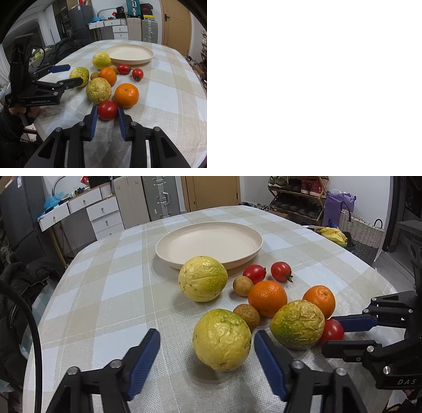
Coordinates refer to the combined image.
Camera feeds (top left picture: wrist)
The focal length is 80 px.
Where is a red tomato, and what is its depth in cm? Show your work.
Pixel: (107, 110)
Endpoints: (100, 117), (115, 102)
Apparent size = sqrt((115 - 100)^2 + (117 - 102)^2) = 21 px
True size ≈ 3.1 cm
Depth = focal length * true size / apparent size = 80 * 3.1 / 21 = 11.8 cm
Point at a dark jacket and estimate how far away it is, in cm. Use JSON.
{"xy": [62, 48], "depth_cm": 67.0}
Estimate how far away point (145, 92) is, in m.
0.158
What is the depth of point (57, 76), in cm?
26.7
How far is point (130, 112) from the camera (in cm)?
13.3
